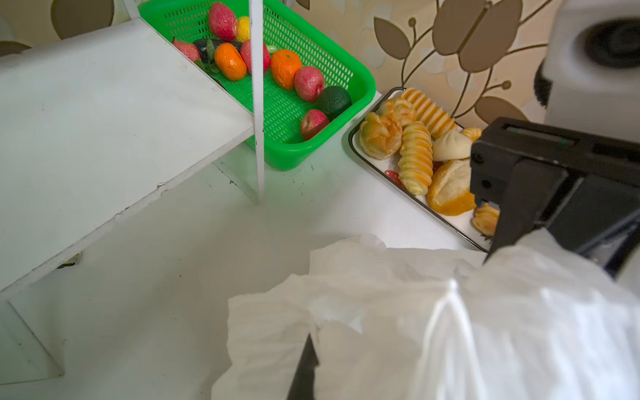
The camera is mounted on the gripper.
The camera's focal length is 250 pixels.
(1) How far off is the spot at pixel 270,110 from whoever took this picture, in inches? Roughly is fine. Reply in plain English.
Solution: The camera is 19 inches from the spot at pixel 270,110.
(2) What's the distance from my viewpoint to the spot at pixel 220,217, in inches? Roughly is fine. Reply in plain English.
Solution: Approximately 15 inches.
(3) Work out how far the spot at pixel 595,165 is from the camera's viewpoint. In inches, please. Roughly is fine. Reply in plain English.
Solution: 4 inches.
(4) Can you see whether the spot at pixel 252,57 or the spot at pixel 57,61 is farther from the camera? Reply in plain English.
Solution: The spot at pixel 57,61 is deeper.
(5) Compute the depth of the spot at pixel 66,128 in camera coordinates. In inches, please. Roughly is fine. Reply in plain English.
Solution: Roughly 9 inches from the viewpoint.
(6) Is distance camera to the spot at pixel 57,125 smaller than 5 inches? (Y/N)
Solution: N
